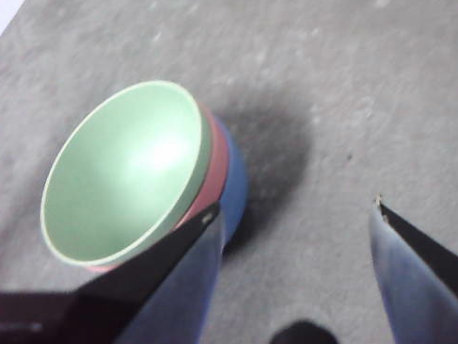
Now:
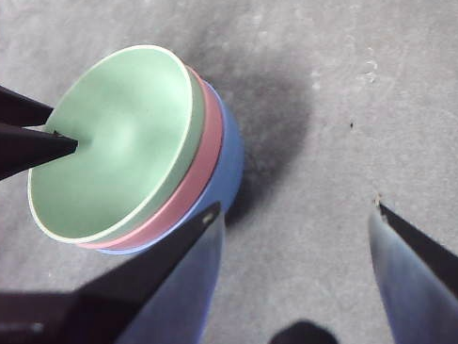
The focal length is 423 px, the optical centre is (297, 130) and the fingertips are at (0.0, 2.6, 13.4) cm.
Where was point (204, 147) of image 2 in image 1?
[211, 175]
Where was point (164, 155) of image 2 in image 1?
[172, 184]
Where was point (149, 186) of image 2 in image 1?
[158, 212]
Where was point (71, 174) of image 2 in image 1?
[82, 201]
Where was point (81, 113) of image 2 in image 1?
[93, 143]
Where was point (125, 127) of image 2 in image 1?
[135, 157]
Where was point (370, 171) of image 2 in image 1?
[367, 200]
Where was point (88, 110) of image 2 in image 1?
[100, 141]
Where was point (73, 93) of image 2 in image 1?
[87, 124]
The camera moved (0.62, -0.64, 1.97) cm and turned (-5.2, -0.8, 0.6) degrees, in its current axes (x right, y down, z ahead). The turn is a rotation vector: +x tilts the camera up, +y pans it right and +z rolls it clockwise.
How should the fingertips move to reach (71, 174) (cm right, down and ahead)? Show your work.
Same point in image 1: (82, 201)
Lens distortion: small
Corrected for the turn = (82, 201) rotated by (5.2, 0.8, -0.6) degrees = (92, 164)
Disparity in x = 92 - 71 = 21 px
Pixels from centre = 92 - 297 = -205 px
Depth = (focal length * move right - pixels from centre * move ahead) / disparity = (423 * 0.62 - (-205) * 1.97) / 21 = (262.26 - (-403.85)) / 21 = 666.11 / 21 = 31.7 cm
Right of the camera = (x - centre x) * depth / focal length = (71 - 297) * 31.7 / 423 = -16.9 cm
Down from the camera = (y - centre y) * depth / focal length = (174 - 130) * 31.7 / 423 = 3.3 cm
From the fingertips = (right, down, depth) - fingertips = (-16.9, 3.3, 31.7) - (0.0, 2.6, 13.4) = (-16.9, 0.7, 18.3) cm
Between the fingers? no
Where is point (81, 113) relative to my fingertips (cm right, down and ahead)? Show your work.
Same point in image 1: (93, 143)
Lens distortion: small
Corrected for the turn = (93, 143) rotated by (5.2, 0.8, -0.6) degrees = (100, 107)
Disparity in x = 100 - 81 = 19 px
Pixels from centre = 100 - 297 = -197 px
Depth = (focal length * move right - pixels from centre * move ahead) / disparity = (423 * 0.62 - (-197) * 1.97) / 19 = (262.26 - (-388.09)) / 19 = 650.35 / 19 = 34.2 cm
Right of the camera ~ -17.3 cm
Down from the camera ~ -1.4 cm
From the fingertips = (right, down, depth) - fingertips = (-17.3, -1.4, 34.2) - (0.0, 2.6, 13.4) = (-17.3, -4.0, 20.8) cm
Between the fingers? no
